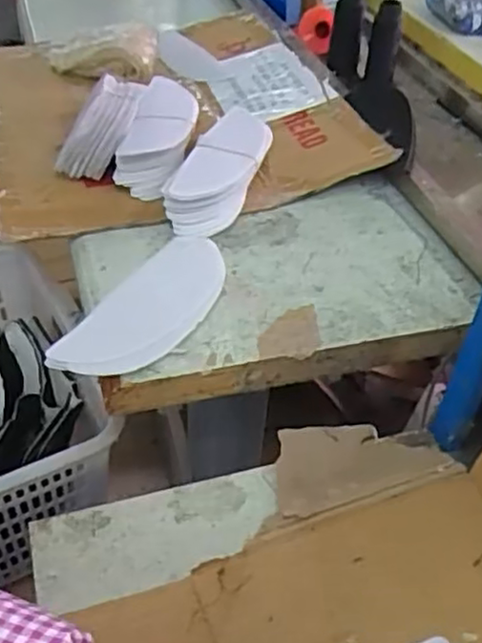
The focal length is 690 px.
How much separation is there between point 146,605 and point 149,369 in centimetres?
19.9

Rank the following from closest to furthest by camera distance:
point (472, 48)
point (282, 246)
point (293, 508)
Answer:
point (293, 508) → point (282, 246) → point (472, 48)

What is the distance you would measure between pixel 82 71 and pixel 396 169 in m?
0.515

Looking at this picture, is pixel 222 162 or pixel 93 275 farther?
pixel 222 162

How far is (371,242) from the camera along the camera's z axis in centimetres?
79.4

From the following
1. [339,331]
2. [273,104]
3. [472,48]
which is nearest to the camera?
[339,331]

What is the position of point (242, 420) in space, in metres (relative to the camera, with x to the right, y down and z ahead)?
(0.003, 0.157, 1.087)

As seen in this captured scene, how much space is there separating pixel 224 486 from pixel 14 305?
1.883 ft

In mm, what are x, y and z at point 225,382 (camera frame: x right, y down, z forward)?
(-14, 57, 641)

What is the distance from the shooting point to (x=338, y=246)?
0.784 m

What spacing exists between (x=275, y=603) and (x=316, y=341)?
24.3 centimetres

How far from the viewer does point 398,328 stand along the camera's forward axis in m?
0.686

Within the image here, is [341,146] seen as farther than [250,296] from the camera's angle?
Yes

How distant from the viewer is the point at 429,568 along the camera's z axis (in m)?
0.541

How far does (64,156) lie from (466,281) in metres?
0.497

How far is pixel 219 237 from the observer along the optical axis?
774mm

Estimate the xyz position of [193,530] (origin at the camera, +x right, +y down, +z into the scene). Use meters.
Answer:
(-0.039, 0.172, 0.567)

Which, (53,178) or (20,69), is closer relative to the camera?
(53,178)

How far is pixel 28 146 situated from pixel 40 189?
0.282 m

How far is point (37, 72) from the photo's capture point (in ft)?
3.671

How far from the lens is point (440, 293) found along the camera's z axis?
722 mm

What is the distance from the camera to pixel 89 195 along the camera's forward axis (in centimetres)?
82.3

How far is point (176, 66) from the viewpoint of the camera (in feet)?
3.650
